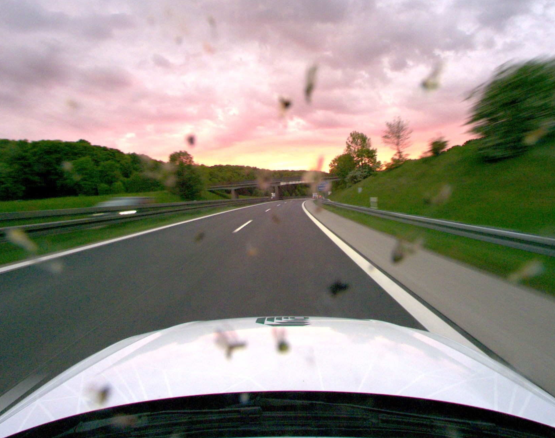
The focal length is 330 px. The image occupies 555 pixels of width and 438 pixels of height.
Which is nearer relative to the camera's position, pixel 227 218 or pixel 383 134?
pixel 227 218

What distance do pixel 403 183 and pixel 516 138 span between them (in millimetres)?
12248

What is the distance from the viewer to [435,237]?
30.6 feet

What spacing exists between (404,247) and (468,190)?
8.48m

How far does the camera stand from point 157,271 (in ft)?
21.7

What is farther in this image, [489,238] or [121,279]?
[489,238]

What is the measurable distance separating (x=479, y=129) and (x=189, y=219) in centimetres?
1915

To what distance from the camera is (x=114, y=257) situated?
8219mm

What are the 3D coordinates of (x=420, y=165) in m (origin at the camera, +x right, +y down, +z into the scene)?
(15.95, -5.95, 35.99)

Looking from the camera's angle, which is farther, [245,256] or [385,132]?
[385,132]

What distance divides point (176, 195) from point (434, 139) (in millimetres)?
55972

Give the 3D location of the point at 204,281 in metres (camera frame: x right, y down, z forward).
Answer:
(-1.33, 1.11, 6.00)

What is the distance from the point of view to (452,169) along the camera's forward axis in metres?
23.2

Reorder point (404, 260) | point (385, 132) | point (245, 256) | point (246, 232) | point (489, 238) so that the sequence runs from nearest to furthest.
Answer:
1. point (489, 238)
2. point (404, 260)
3. point (245, 256)
4. point (246, 232)
5. point (385, 132)

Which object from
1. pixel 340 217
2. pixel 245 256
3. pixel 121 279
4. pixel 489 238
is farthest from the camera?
pixel 340 217

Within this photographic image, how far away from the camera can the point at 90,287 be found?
5.63 meters

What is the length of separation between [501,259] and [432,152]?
106ft

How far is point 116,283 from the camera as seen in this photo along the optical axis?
19.3ft

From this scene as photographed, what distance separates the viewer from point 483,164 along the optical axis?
63.9ft

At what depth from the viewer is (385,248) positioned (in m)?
9.13

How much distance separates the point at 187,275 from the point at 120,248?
4.65 metres

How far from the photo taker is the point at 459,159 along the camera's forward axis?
80.9ft

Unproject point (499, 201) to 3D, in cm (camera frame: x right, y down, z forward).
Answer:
(861, -70, 1262)
